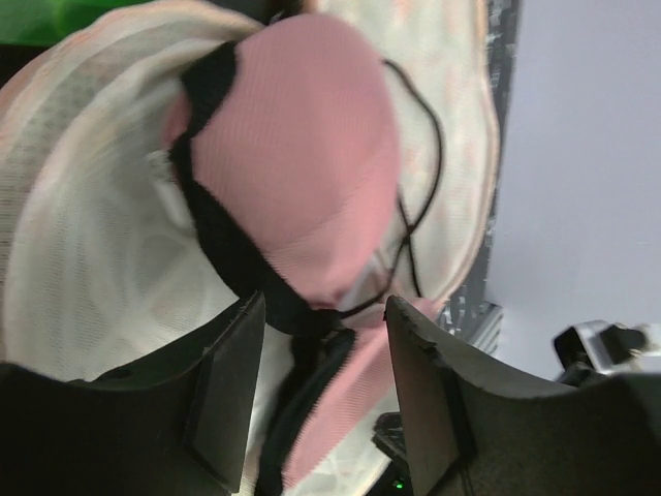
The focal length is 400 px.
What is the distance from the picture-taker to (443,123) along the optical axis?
0.298 meters

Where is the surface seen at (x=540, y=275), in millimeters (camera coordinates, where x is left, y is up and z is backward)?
(-282, -32, -540)

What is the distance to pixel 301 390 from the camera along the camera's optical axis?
192 mm

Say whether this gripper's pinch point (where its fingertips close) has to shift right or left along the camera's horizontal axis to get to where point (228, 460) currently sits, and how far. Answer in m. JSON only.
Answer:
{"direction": "left", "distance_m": 0.023}

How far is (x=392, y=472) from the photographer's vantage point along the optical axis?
399 mm

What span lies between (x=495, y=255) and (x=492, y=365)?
0.525m

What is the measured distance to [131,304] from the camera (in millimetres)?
141

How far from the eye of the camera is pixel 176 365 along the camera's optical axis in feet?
0.263

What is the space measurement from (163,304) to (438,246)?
24.8 cm

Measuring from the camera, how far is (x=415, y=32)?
0.242 metres

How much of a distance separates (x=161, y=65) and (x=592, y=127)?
18.20 inches

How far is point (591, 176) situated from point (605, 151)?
3.1 centimetres

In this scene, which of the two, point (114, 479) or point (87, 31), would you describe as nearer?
point (114, 479)

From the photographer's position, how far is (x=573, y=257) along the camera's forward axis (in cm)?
50.2

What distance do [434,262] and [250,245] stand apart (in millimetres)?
236

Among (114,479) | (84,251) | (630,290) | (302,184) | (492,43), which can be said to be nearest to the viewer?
(114,479)

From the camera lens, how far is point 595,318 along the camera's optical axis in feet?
1.693

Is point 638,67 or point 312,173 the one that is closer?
point 312,173

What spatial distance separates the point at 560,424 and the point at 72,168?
0.118 metres

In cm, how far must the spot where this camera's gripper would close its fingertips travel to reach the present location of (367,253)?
4.9

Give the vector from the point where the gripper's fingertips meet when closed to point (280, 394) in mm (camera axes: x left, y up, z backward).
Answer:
(23, -50, -46)

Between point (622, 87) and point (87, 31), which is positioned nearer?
point (87, 31)

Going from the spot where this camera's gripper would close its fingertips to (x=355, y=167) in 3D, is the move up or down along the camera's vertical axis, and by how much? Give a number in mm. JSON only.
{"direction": "up", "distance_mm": 52}

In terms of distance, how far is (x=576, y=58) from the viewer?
0.412 m

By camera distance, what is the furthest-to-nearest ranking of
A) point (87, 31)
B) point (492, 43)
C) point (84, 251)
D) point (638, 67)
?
point (638, 67)
point (492, 43)
point (84, 251)
point (87, 31)

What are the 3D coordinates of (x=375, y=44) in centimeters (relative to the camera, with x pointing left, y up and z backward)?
(-2.3, 11.2, -21.7)

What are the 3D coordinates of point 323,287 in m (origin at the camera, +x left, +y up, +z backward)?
(0.004, -0.015, -0.174)
